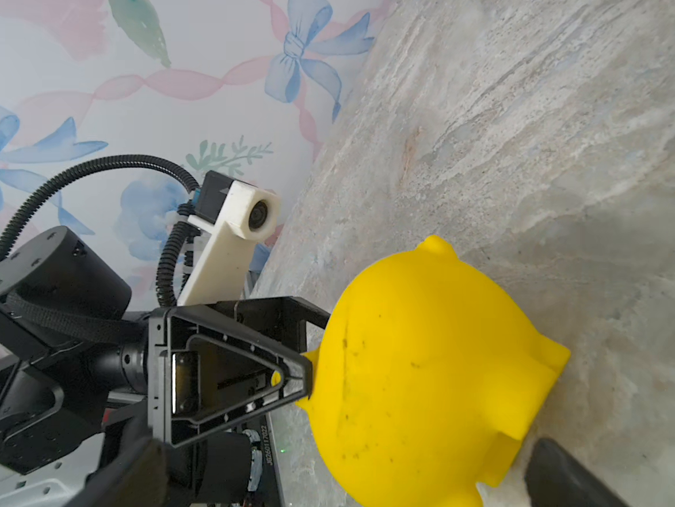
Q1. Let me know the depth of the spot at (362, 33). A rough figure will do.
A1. 55 centimetres

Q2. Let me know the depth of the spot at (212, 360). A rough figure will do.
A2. 20 centimetres

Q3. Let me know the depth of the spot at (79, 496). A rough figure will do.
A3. 8 centimetres

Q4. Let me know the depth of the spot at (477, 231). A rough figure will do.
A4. 26 centimetres

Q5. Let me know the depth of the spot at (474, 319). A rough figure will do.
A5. 15 centimetres

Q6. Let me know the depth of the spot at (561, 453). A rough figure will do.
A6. 8 centimetres

